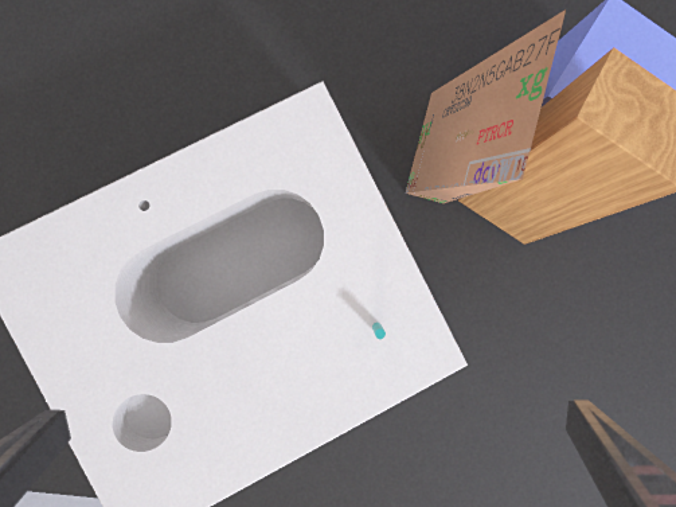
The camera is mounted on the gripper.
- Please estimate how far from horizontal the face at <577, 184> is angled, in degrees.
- approximately 78 deg
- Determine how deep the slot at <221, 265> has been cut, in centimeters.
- approximately 4.7 cm
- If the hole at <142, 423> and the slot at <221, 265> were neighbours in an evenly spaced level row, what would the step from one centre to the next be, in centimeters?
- approximately 6.7 cm
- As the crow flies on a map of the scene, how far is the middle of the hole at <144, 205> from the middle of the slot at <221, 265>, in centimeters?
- approximately 3.7 cm
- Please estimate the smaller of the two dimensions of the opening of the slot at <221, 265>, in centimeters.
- approximately 3.8 cm
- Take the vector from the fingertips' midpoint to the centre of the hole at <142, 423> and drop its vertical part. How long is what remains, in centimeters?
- approximately 7.8 cm
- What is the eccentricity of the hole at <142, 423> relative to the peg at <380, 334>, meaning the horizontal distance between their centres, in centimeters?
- approximately 9.7 cm
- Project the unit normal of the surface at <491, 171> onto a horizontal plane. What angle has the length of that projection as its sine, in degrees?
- approximately 79 deg
